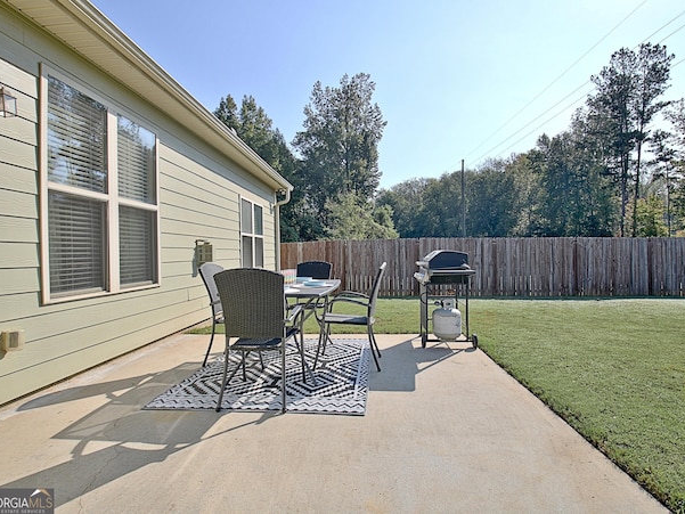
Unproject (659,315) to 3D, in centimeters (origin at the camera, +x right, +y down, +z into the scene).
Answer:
(513, 94, 620)

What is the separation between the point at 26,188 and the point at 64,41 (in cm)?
126

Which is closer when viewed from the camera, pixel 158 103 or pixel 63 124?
pixel 63 124

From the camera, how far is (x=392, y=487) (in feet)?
5.43

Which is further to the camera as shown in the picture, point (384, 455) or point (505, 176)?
point (505, 176)

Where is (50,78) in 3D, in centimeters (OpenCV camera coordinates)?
(-221, -135, 288)

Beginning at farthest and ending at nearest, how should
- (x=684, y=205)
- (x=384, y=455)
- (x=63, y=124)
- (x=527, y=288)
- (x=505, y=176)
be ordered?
(x=505, y=176) → (x=684, y=205) → (x=527, y=288) → (x=63, y=124) → (x=384, y=455)

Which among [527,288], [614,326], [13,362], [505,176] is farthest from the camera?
[505,176]

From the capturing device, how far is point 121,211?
3.70 metres

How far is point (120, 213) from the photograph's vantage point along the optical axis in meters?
3.68

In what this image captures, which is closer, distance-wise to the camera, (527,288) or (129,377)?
(129,377)

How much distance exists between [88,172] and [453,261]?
3.68m

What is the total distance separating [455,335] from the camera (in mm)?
4190

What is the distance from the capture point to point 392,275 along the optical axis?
9823 mm

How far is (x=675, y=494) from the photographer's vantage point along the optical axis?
1.56 m

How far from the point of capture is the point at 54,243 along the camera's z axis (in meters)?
2.91

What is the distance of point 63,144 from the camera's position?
299 centimetres

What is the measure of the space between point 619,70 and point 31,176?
2160cm

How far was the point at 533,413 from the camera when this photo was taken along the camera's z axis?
2.44m

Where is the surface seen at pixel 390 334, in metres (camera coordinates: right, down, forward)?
(0.62, 1.00, 4.94)

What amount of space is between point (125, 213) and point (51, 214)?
0.91 m

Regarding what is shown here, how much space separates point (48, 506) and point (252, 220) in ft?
21.3

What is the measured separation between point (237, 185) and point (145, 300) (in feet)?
11.0
